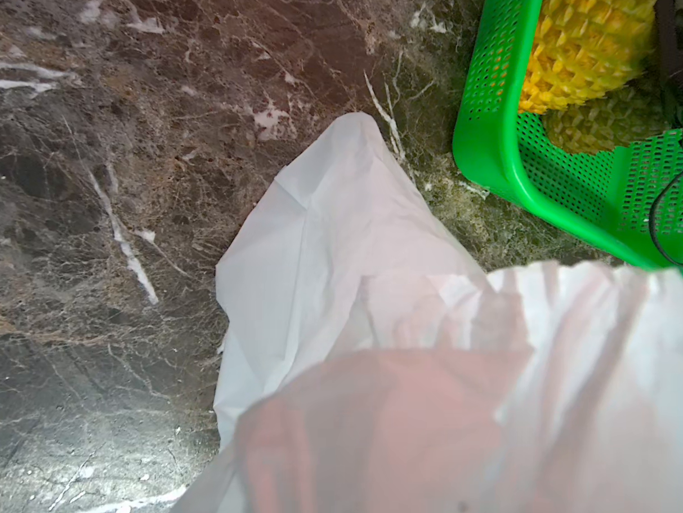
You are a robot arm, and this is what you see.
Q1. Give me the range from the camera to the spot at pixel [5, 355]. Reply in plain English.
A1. The spot at pixel [5, 355] appears at a camera distance of 22.5 centimeters.

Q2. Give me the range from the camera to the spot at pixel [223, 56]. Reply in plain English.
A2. The spot at pixel [223, 56] appears at a camera distance of 26.2 centimeters.

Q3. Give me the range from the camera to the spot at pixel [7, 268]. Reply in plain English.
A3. The spot at pixel [7, 268] appears at a camera distance of 22.1 centimeters.

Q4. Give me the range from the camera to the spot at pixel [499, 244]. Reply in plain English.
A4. The spot at pixel [499, 244] appears at a camera distance of 40.9 centimeters.

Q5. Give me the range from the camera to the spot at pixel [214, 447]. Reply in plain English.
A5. The spot at pixel [214, 447] appears at a camera distance of 28.3 centimeters.

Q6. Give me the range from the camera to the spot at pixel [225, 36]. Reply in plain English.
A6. The spot at pixel [225, 36] appears at a camera distance of 26.1 centimeters.

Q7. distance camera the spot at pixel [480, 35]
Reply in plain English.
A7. Relative to the camera, the spot at pixel [480, 35] sits at a depth of 34.3 centimeters.

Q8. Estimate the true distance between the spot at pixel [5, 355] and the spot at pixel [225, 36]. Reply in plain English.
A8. Between the spot at pixel [5, 355] and the spot at pixel [225, 36], the distance is 22.5 centimeters.

